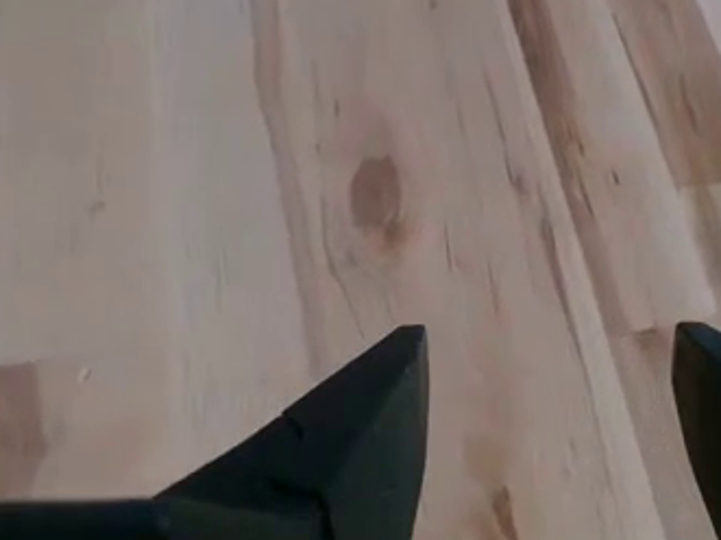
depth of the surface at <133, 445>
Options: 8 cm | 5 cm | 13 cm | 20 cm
20 cm
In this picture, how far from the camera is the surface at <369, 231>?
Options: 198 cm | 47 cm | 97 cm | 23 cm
23 cm
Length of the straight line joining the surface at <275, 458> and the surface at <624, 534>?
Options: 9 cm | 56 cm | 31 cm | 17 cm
17 cm
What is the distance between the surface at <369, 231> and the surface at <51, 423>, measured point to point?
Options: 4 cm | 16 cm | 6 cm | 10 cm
10 cm
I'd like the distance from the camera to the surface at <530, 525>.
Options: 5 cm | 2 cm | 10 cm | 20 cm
20 cm
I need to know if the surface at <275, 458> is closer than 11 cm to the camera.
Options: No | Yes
Yes
